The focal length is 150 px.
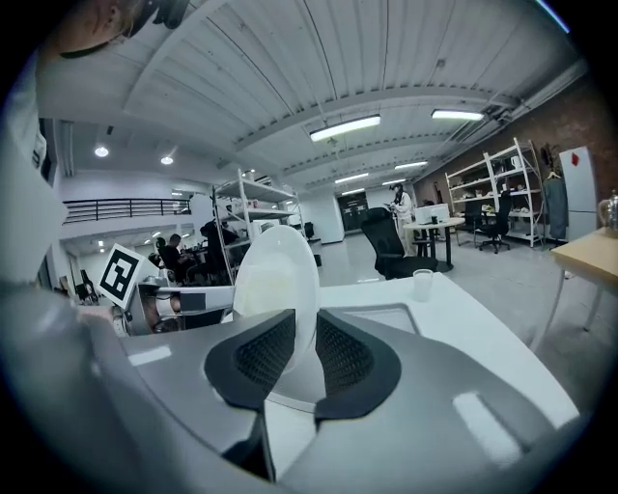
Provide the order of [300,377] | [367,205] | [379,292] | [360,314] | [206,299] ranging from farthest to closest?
[367,205] → [379,292] → [360,314] → [300,377] → [206,299]

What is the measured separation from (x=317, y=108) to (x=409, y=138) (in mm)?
2591

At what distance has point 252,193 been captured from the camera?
2.18m

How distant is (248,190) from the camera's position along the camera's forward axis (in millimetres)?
1995

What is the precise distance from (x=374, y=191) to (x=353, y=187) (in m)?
0.78

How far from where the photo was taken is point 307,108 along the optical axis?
1620mm

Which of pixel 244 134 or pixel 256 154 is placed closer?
pixel 244 134

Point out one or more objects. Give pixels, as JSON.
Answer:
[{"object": "plate", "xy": [275, 280]}]

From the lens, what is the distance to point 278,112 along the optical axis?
1612mm

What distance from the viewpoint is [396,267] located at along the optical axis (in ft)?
3.75

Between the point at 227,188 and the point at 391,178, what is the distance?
478.0cm

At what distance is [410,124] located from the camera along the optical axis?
210.5 centimetres

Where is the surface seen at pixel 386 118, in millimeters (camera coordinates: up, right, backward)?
(2219, 1370, -1955)

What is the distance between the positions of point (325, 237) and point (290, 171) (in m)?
2.47

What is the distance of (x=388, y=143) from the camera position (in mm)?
2823

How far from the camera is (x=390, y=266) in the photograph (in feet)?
3.82

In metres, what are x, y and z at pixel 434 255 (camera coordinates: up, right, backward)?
(-0.173, 1.624, -1.569)

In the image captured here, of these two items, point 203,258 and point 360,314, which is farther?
point 203,258
